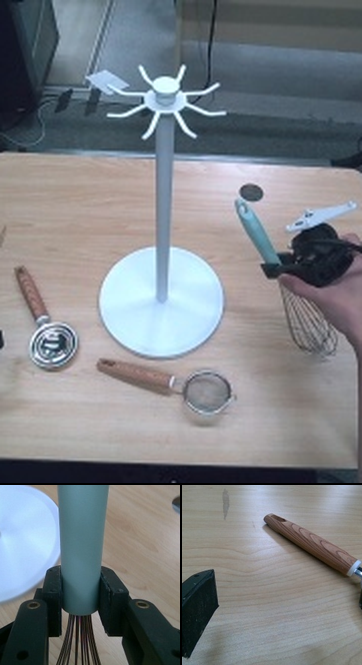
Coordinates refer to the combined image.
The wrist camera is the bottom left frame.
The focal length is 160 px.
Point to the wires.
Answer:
(76, 642)

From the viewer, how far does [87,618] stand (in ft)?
0.31

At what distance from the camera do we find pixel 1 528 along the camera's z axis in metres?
0.23

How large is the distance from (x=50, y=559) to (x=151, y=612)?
172mm

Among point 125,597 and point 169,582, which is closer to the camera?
point 125,597

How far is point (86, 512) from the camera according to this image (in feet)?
0.24

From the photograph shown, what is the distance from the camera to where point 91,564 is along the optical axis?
0.08 meters

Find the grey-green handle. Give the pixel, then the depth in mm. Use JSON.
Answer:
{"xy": [82, 549], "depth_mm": 79}

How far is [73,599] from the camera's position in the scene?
90mm

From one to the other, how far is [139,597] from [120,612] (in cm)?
15.1

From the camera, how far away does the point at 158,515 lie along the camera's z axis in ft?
0.90

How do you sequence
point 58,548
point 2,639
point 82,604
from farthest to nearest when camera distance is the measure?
point 58,548 > point 82,604 > point 2,639

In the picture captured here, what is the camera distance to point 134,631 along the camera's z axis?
6.7 centimetres

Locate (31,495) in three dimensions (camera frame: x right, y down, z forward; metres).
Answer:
(-0.097, -0.132, 0.257)

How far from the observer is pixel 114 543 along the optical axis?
24.9 centimetres

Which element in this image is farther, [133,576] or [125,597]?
[133,576]

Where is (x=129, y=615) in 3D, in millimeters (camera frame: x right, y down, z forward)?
(17, 18, 73)

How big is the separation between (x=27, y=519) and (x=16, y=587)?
0.11 m

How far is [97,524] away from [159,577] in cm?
18.3
